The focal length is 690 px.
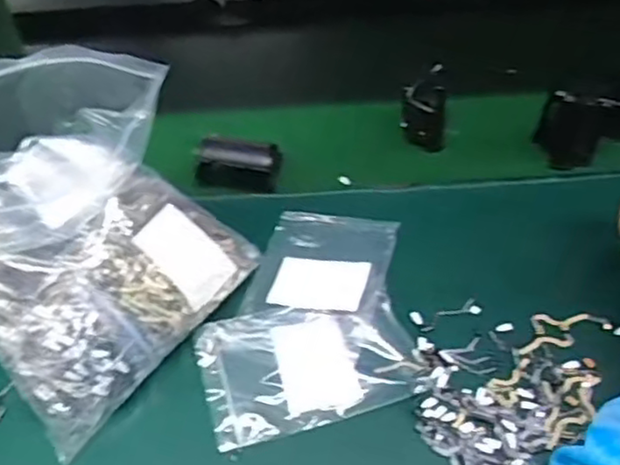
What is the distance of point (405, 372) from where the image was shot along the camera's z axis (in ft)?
1.53

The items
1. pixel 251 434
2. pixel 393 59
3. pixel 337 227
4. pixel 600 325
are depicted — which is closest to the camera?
pixel 251 434

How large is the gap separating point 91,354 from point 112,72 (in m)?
0.18

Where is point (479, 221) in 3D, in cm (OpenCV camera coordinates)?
(13.8, -0.8, 56.2)

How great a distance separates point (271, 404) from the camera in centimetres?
45.4

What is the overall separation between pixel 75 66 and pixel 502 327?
0.34 m

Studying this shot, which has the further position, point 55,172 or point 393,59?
point 393,59

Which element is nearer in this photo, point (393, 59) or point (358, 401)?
point (358, 401)

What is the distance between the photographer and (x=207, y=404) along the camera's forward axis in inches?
17.91

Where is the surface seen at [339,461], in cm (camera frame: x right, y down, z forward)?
(1.9, 14.8, 43.5)

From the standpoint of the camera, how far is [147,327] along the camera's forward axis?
17.89 inches

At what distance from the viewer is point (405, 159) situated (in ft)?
2.09

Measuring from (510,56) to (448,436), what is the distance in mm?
482

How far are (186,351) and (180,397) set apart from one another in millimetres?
35

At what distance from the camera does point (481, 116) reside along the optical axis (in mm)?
669

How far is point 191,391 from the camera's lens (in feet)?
1.51

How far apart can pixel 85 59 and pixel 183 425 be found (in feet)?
0.80

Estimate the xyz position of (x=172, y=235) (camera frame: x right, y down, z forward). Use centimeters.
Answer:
(-9.8, 0.2, 48.5)

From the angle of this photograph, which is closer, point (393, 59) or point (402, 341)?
point (402, 341)

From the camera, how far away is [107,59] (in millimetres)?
441

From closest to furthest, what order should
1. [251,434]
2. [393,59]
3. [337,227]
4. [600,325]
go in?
1. [251,434]
2. [600,325]
3. [337,227]
4. [393,59]

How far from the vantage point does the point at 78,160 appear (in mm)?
452

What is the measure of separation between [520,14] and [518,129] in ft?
0.68
